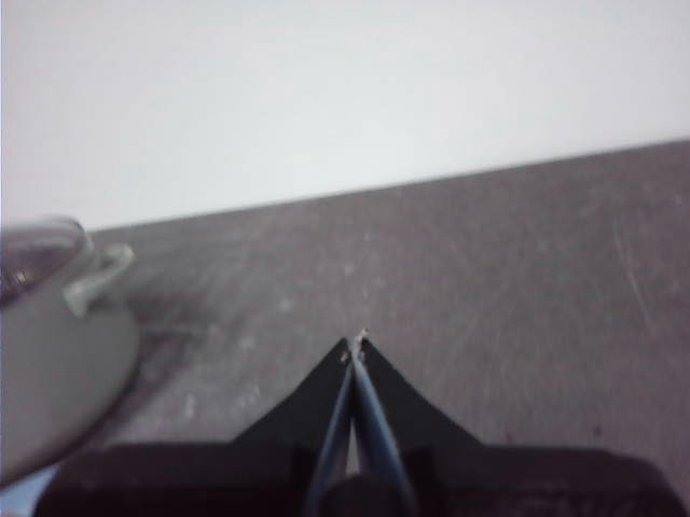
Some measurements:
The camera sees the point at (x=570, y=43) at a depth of 65.7 cm.
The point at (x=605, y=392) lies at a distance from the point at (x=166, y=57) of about 70.8 cm.
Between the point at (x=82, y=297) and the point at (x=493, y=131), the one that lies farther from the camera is the point at (x=493, y=131).
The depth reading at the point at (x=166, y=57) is 72.1 cm.
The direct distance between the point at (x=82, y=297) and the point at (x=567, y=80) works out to 65.3 cm.
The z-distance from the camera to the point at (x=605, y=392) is 32.3 cm.
